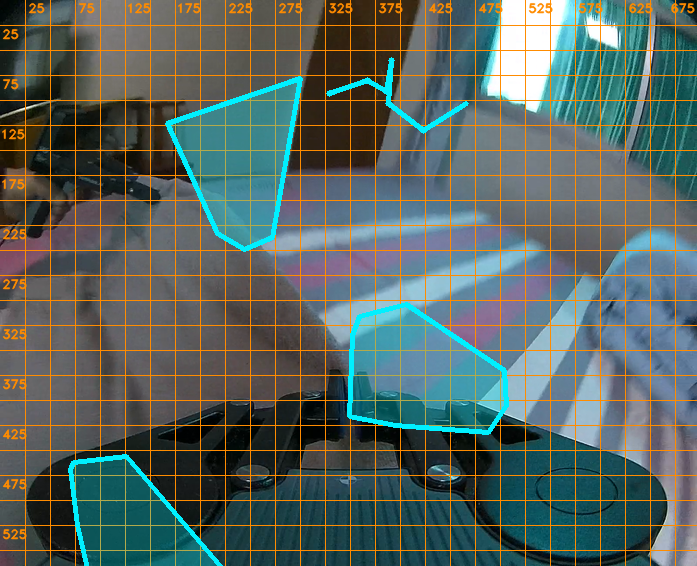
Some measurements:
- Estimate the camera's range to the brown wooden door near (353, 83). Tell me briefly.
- It's roughly 151.4 cm from the lens.
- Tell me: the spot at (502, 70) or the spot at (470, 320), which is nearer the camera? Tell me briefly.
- The spot at (470, 320), I think.
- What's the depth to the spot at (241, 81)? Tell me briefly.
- That's 161.0 cm.
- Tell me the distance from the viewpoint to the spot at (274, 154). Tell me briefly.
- That's 208.4 cm.
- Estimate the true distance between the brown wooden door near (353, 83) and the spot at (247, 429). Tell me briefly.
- Straight line: 189.9 cm.
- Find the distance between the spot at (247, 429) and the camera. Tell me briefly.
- The spot at (247, 429) sits about 8.0 cm away.
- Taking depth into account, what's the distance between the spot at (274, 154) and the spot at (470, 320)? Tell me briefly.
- ~209.6 cm
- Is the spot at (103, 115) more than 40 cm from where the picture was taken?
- yes
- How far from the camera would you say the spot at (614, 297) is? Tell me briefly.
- That's 39.7 cm.
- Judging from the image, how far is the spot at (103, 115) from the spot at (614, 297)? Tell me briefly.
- Estimated: 209.7 cm.
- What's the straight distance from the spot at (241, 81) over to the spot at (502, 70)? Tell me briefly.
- About 151.2 cm apart.
